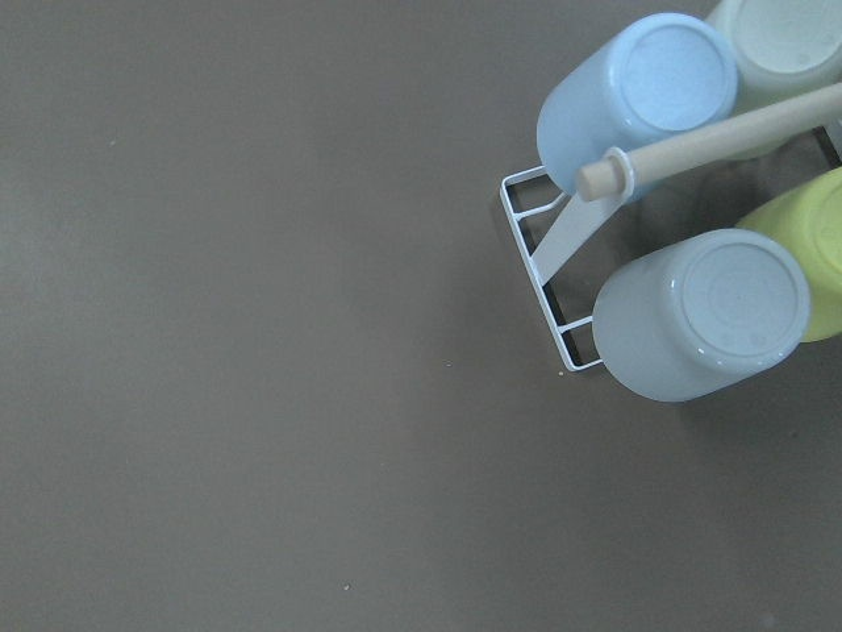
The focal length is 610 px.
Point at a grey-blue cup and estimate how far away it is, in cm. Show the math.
Position in the image: (697, 316)
Opposite edges: (601, 358), (802, 271)
Size in pixels = √((802 - 601)² + (358 - 271)²) = 219 px
True size ≈ 9.2 cm
Depth = focal length × true size / size in pixels = 610 × 9.2 / 219 = 25.6 cm
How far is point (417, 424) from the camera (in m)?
0.383
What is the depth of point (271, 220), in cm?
40.4
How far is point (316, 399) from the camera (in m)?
0.386
